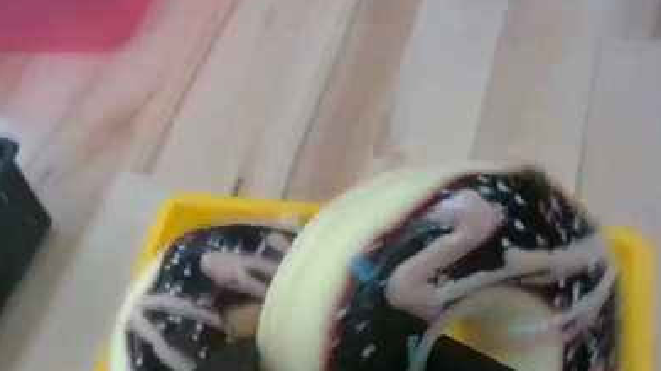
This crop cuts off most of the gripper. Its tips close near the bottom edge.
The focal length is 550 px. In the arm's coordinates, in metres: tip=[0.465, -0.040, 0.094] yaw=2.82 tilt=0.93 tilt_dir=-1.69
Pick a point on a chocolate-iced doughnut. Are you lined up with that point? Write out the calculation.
Chocolate-iced doughnut: at (370, 361)
Going straight down, the gripper lands at: (346, 360)
Error right in the image ≈ 0.007 m
Error up in the image ≈ -0.008 m
Image right, in the arm's axes = (cos(yaw), sin(yaw)) = (cos(2.82), sin(2.82)) = (-0.949, 0.316)
Image up, in the arm's axes = (-sin(yaw), cos(yaw)) = (-0.316, -0.949)
Move = error right · image right + error up · image up = 0.007 · (-0.949, 0.316) + (-0.008) · (-0.316, -0.949) = (-0.004, 0.010) m
Target = tip + move = (0.465, -0.040) + (-0.004, 0.010) = (0.461, -0.030) m
Length of the move = √((-0.004)² + 0.010²) = 0.011 m
Lined up (within 0.02 m)? 0.011 < 0.02, so yes
